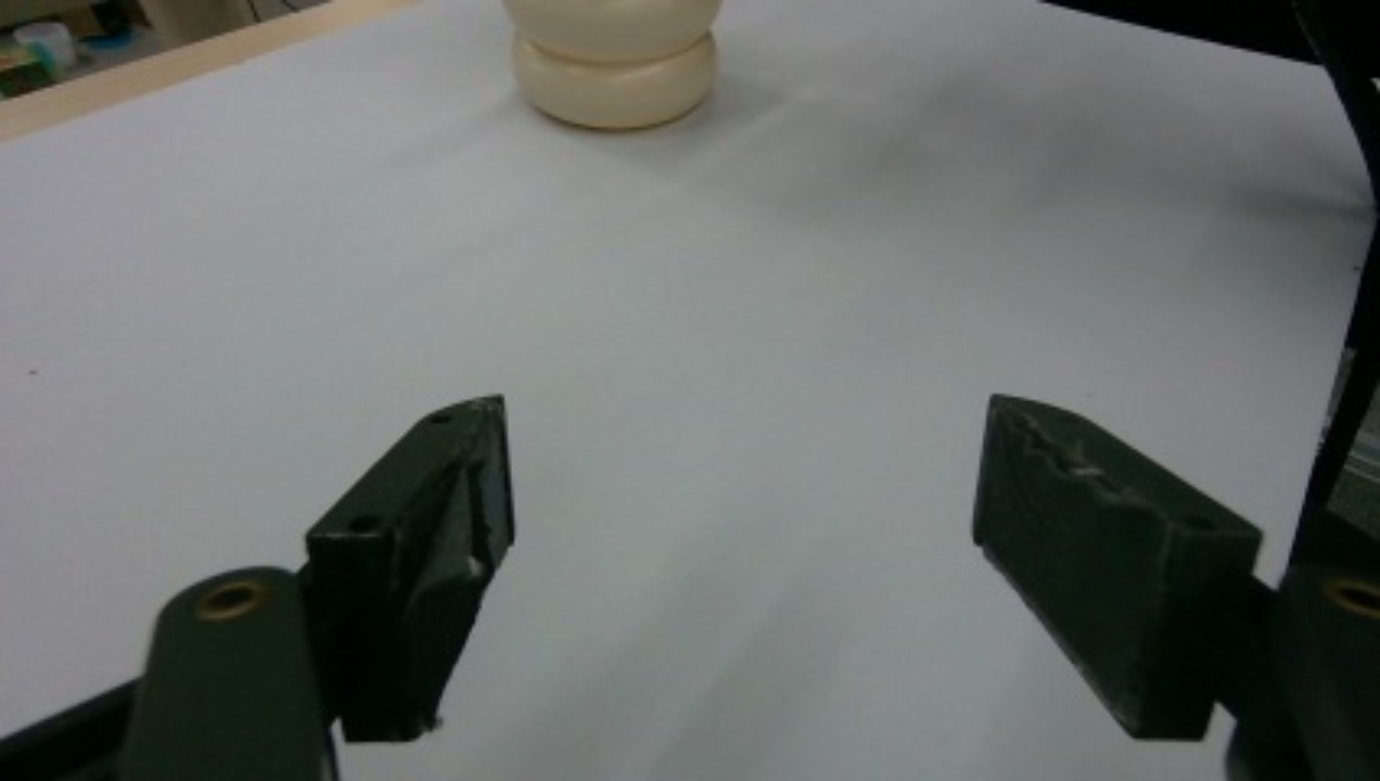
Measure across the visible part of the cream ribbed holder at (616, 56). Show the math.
True size ≈ 9.7 cm
Opposite edges: (512, 65), (714, 65)
Size in pixels = 714 − 512 = 202 px
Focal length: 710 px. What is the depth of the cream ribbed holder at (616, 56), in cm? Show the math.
Distance from the camera = focal length × true size / size in pixels = 710 × 9.7 / 202 = 34.1 cm
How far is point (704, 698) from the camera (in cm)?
17.0
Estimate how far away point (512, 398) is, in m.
0.230
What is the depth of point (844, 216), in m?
0.308
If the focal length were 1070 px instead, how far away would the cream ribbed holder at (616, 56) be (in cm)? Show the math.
Distance from the camera = focal length × true size / size in pixels = 1070 × 9.7 / 202 = 51.4 cm
